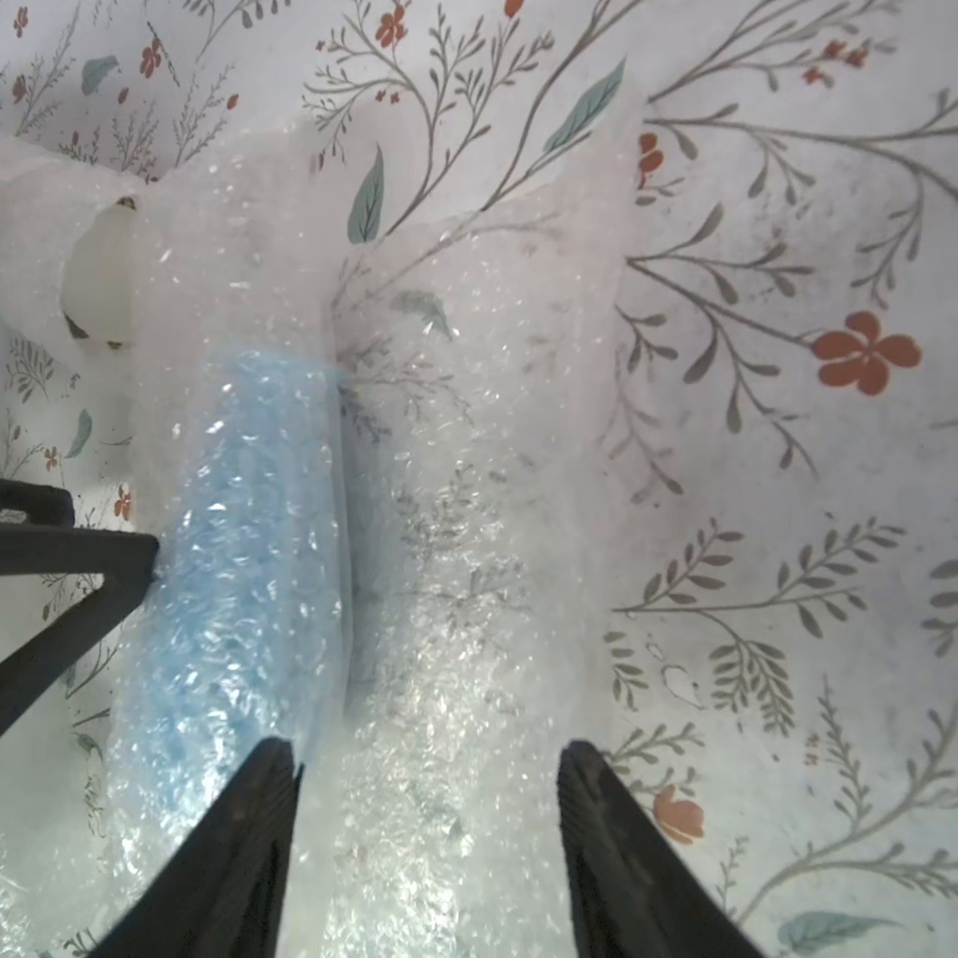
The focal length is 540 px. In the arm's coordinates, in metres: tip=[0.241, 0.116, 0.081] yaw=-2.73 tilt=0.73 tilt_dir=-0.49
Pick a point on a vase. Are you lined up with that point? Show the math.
Vase: pixel (236, 540)
Where the gripper would land if lowered straight down: (547, 676)
Offset right in the image ≈ -0.073 m
Offset up in the image ≈ 0.037 m
Image right, in the arm's axes = (cos(yaw), sin(yaw)) = (cos(-2.73), sin(-2.73)) = (-0.916, -0.400)
Image up, in the arm's axes = (-sin(yaw), cos(yaw)) = (0.400, -0.916)
Move = offset right × image right + offset up × image up = -0.073 × (-0.916, -0.400) + 0.037 × (0.400, -0.916) = (0.082, -0.005) m
Goal = tip + move = (0.241, 0.116) + (0.082, -0.005) = (0.323, 0.111) m
Length of the move = √(0.082² + (-0.005)²) = 0.082 m
Lined up (within 0.02 m)? 0.082 ≥ 0.02, so no
